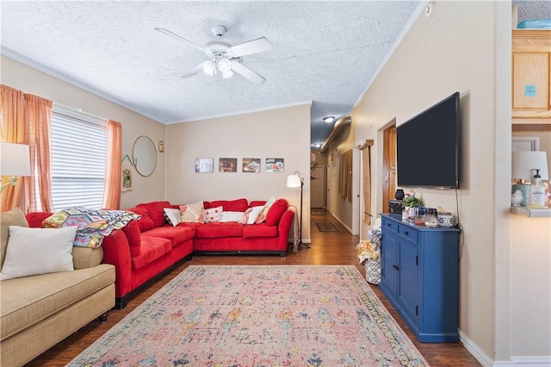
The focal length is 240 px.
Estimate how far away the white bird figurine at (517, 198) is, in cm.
156.8
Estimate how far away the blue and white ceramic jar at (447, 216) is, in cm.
193.4
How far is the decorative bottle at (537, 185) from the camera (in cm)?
151.7
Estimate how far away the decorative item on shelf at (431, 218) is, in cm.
201.0
